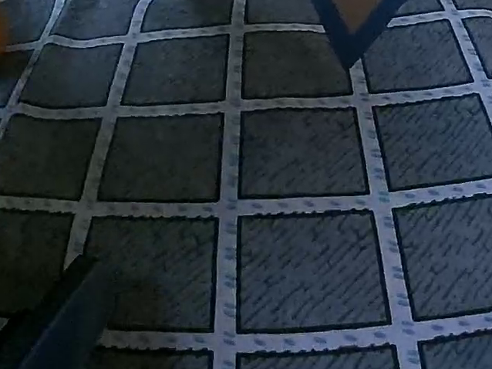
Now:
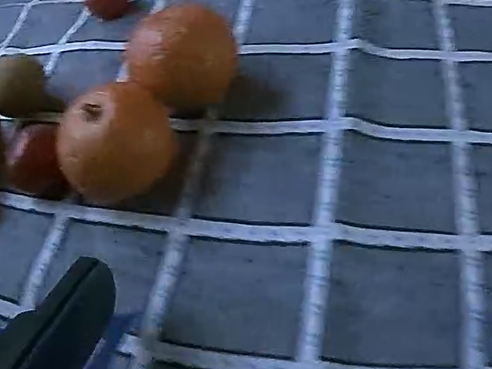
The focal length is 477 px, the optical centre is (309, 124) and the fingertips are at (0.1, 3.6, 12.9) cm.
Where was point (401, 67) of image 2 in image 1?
[85, 55]
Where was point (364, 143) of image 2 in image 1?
[30, 124]
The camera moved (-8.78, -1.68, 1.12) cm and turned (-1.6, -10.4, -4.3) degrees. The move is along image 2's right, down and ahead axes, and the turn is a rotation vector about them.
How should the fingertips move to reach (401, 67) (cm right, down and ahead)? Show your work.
Same point in image 1: (85, 55)
Lens distortion: too large to triangulate
Estimated depth ≈ 17.4 cm
Right of the camera = (x - centre x) · depth / focal length = (401 - 309) · 17.4 / 477 = 3.4 cm
Down from the camera = (y - centre y) · depth / focal length = (67 - 124) · 17.4 / 477 = -2.1 cm
Offset = (right, down, depth) - fingertips = (3.4, -2.1, 17.4) - (0.1, 3.6, 12.9) = (3.3, -5.7, 4.5) cm
Between the fingers? no
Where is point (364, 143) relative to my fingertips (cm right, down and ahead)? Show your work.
Same point in image 1: (30, 124)
Lens distortion: too large to triangulate
Estimated depth ≈ 15.2 cm
Right of the camera = (x - centre x) · depth / focal length = (364 - 309) · 15.2 / 477 = 1.8 cm
Down from the camera = (y - centre y) · depth / focal length = (143 - 124) · 15.2 / 477 = 0.6 cm
Offset = (right, down, depth) - fingertips = (1.8, 0.6, 15.2) - (0.1, 3.6, 12.9) = (1.7, -3.0, 2.3) cm
Between the fingers? no
